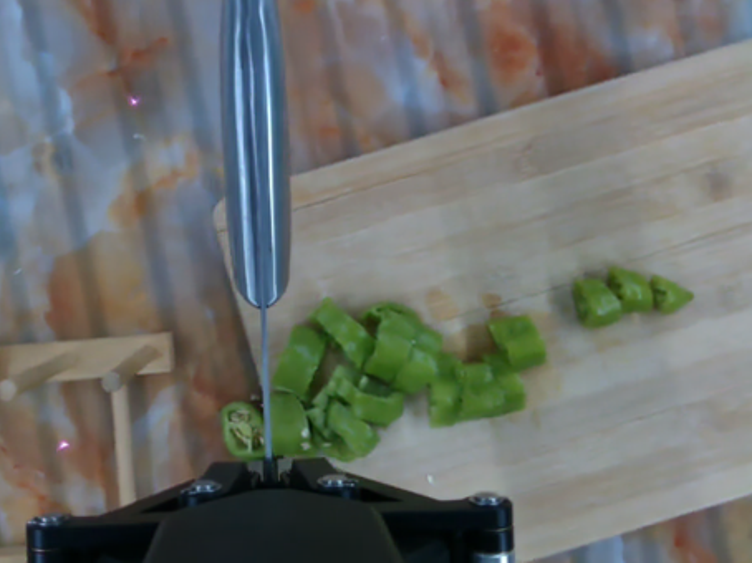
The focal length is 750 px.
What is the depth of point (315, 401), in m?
0.40
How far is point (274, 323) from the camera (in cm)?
40.9
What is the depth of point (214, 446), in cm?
42.7
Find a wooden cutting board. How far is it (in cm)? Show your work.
Location: (631, 174)
Edge pixels: (511, 111), (635, 527)
Span in the image = sqrt((635 - 511)**2 + (527 - 111)**2) = 434 px
True span ~ 23.8 cm
Distance from the camera = focal length * true span / span in the image = 750 * 23.8 / 434 = 41.1 cm
